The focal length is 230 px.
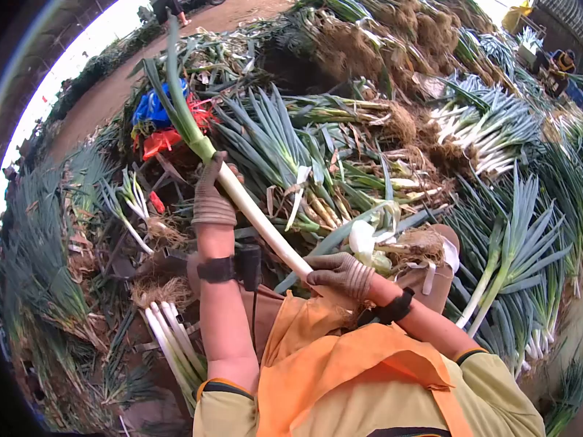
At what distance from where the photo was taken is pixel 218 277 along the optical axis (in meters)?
0.313

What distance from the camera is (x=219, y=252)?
0.322m

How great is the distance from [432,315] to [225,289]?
0.332 m

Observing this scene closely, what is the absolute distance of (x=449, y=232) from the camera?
1.558 ft

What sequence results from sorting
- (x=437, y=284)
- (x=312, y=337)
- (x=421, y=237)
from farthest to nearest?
(x=421, y=237), (x=437, y=284), (x=312, y=337)

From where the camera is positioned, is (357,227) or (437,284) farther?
(357,227)

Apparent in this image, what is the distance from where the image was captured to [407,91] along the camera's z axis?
111.4cm

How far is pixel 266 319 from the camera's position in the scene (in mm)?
454

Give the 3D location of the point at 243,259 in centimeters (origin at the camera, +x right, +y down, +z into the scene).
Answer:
(-7.3, 6.2, 33.4)

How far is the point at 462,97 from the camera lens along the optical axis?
968mm

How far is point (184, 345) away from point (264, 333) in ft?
1.570

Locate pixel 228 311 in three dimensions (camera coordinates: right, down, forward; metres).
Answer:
(-0.094, 0.131, 0.296)

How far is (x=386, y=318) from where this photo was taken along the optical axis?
32.6cm

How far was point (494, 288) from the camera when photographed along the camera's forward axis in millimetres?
451

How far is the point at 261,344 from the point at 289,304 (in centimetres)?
11.0

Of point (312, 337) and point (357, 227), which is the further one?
point (357, 227)

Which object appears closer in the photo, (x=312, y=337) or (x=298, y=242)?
(x=312, y=337)

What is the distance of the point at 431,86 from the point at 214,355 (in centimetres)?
179.8

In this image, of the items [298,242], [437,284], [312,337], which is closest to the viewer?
[312,337]

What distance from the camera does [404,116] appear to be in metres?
0.894

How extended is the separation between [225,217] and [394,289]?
294 millimetres

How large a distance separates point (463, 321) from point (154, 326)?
103.5cm

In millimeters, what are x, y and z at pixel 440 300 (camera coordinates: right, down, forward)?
(347, 194, 420)
